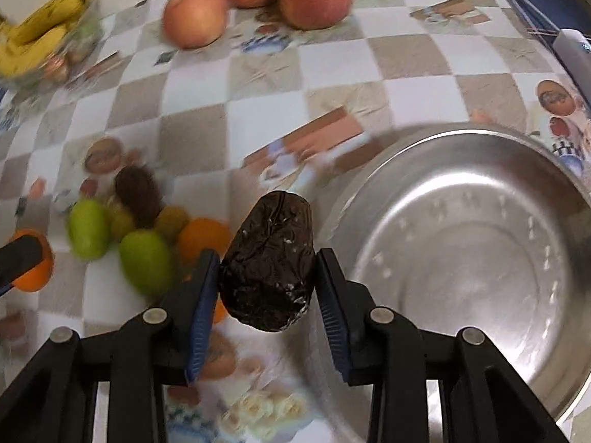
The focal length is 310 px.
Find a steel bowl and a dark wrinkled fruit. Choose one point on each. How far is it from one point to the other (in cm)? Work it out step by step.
Steel bowl: pixel (465, 226), depth ~ 18.3 cm
Dark wrinkled fruit: pixel (266, 278), depth ~ 9.8 cm
Difference across the image ~ 13.9 cm
Depth difference = 18.3 - 9.8 = 8.5 cm
Total distance = sqrt(difference across the image**2 + depth difference**2) = sqrt(13.9**2 + 8.5**2) = 16.3 cm
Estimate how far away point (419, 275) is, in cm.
17.9
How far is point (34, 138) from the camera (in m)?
0.324
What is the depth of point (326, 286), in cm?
9.4
